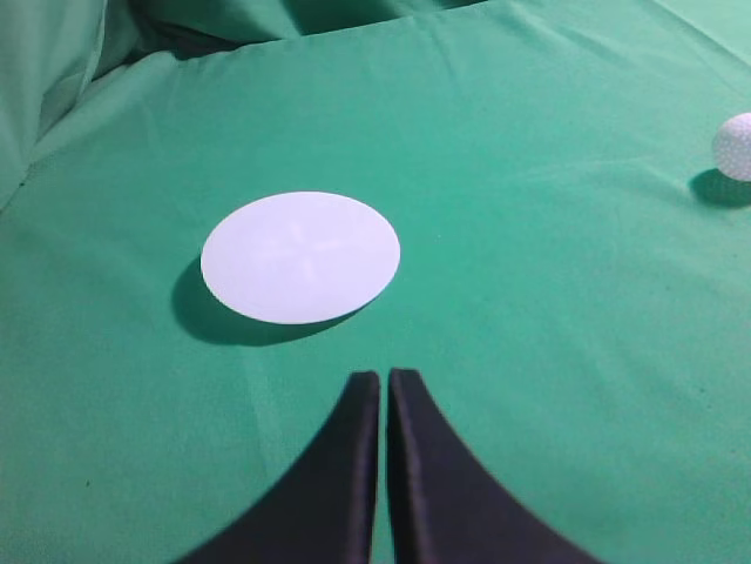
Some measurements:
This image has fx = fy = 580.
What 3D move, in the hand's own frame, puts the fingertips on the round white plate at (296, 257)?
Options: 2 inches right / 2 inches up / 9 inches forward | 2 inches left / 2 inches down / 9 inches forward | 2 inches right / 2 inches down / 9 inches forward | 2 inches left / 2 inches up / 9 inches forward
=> 2 inches left / 2 inches down / 9 inches forward
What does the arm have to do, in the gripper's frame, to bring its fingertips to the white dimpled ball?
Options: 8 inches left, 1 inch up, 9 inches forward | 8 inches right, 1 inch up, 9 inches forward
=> 8 inches right, 1 inch up, 9 inches forward
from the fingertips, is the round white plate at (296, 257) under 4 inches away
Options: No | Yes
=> No
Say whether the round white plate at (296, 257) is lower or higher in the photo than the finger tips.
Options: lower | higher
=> higher
